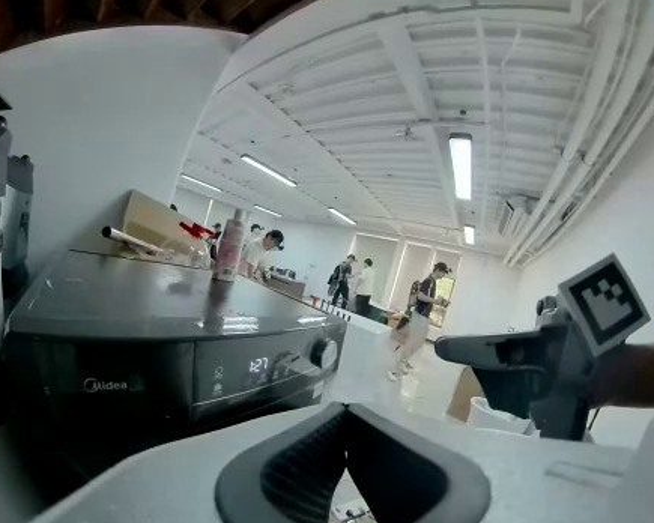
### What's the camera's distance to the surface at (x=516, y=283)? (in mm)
3692 millimetres.

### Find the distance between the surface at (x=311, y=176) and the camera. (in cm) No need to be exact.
440 centimetres.

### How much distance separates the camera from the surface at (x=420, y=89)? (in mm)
1513 millimetres.

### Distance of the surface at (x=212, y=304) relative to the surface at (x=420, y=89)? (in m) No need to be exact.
2.04 metres.

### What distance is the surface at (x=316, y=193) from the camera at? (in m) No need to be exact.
5.09 metres.

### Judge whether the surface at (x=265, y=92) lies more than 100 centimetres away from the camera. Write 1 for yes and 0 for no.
1

